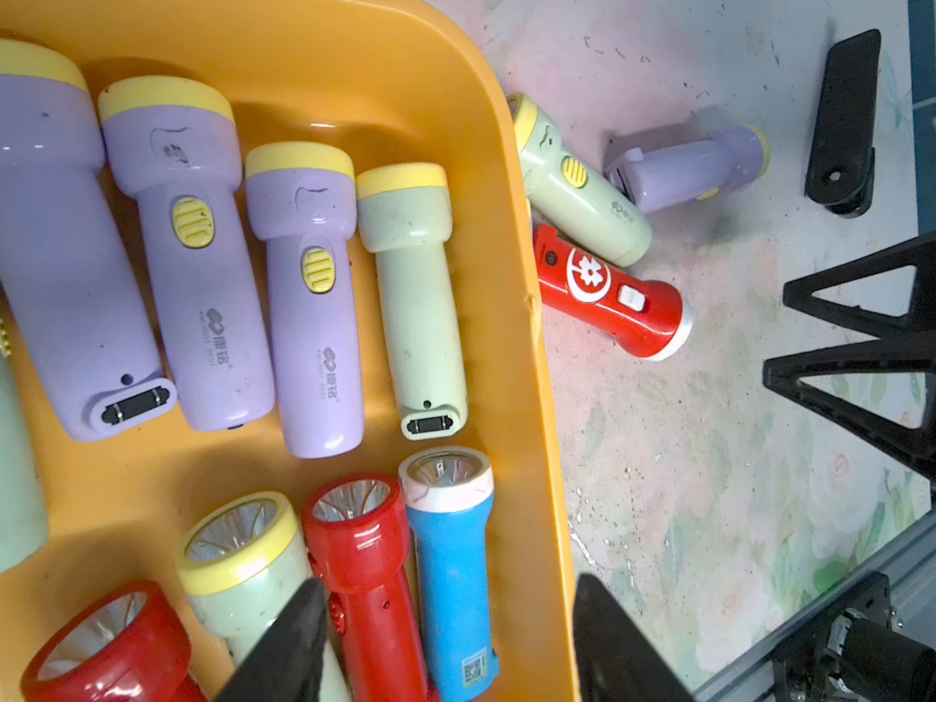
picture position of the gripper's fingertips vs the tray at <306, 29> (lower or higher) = lower
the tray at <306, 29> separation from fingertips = 17.9cm
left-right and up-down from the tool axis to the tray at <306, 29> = left: 5.4cm / up: 10.3cm
